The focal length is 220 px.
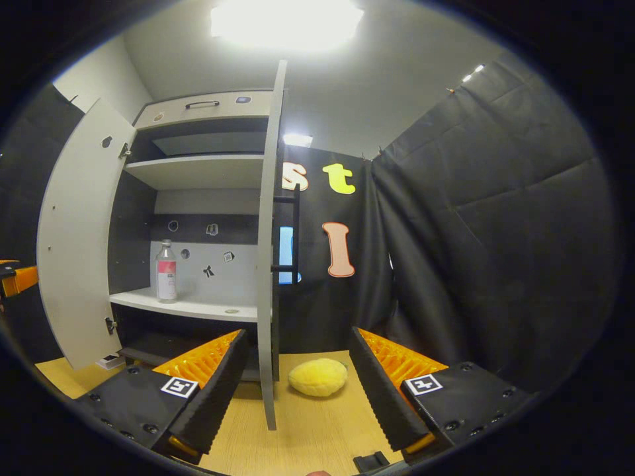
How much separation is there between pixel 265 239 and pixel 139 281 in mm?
676

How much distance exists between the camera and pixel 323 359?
0.624 m

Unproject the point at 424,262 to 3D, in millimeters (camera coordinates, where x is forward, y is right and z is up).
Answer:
(866, 491, -120)

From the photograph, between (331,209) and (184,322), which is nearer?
(184,322)

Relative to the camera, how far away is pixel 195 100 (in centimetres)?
46.4

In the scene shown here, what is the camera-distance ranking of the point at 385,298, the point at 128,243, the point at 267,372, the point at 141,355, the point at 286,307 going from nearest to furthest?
the point at 267,372 < the point at 141,355 < the point at 128,243 < the point at 286,307 < the point at 385,298

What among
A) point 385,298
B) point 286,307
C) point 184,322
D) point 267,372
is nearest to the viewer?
point 267,372

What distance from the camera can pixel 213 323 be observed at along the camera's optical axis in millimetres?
635

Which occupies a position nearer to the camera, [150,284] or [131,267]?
[131,267]

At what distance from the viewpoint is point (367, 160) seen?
1.302m

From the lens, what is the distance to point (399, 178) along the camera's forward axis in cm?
104.7

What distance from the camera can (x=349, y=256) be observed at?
1.035 m

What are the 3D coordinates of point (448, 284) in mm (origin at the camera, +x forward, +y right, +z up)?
(717, 533, -206)

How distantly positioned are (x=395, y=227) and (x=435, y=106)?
770 millimetres

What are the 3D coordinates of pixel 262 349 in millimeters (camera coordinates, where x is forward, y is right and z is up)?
(230, -67, -163)

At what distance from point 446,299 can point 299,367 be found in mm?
634

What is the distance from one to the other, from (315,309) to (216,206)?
65.7cm

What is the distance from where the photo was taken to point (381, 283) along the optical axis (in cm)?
105.0

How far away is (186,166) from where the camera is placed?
514 millimetres

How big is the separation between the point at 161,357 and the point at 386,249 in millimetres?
1131

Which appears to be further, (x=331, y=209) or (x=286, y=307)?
(x=331, y=209)

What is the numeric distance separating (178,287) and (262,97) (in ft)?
2.715

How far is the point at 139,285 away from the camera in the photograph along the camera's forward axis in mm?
539
